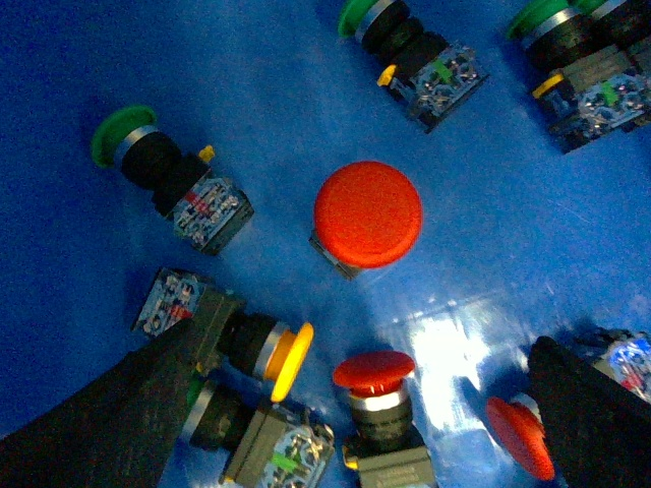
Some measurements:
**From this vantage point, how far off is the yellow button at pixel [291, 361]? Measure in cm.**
17.0 cm

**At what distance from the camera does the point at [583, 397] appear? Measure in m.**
0.082 m

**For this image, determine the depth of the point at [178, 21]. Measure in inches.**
9.1 in

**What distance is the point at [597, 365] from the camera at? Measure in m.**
0.174 m

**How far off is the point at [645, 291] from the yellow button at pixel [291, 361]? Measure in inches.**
7.2 in

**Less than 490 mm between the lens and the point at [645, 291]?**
yes

